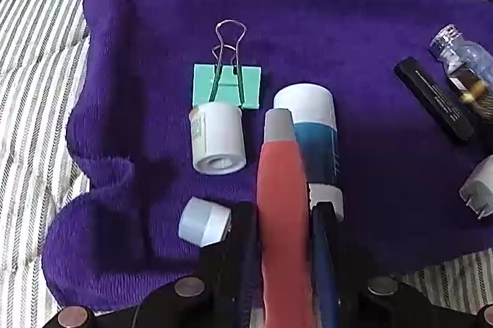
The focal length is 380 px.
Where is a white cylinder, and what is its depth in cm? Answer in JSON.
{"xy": [219, 138], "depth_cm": 19.5}
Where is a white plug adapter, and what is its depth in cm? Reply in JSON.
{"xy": [489, 186], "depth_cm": 21.5}
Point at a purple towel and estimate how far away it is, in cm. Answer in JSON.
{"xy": [351, 33], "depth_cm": 29.5}
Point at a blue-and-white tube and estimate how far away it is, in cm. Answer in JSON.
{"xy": [317, 133], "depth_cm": 19.9}
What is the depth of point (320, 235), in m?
0.102
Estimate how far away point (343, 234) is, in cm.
9.9
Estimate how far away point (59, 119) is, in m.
0.213
